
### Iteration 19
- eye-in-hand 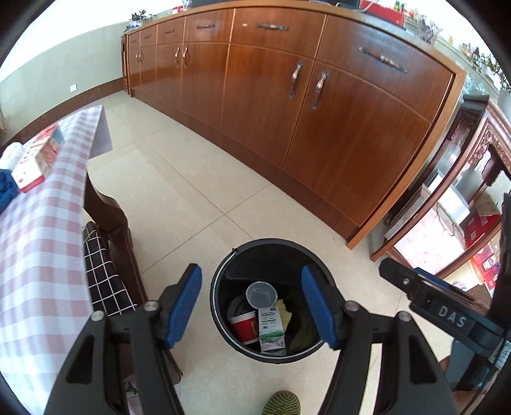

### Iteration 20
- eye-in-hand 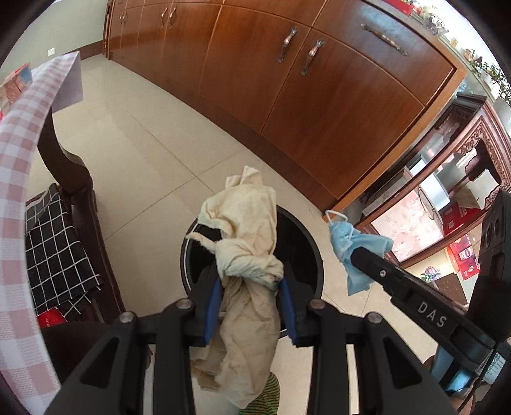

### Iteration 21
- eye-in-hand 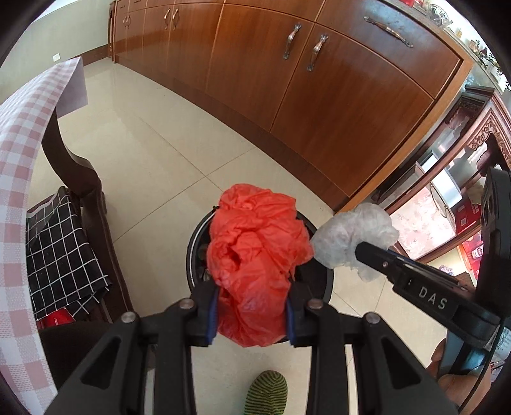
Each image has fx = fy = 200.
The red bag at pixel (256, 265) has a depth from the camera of 8.4 cm.
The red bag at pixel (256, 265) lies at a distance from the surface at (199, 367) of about 46.9 cm.
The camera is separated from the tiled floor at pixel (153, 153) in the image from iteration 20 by 64.7 cm.
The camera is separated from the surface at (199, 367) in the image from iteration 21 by 36.7 cm.
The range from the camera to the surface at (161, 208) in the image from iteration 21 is 55.6 cm.
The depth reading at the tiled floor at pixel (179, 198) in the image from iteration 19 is 75.1 cm.
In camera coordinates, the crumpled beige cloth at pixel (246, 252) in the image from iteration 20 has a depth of 10.0 cm.
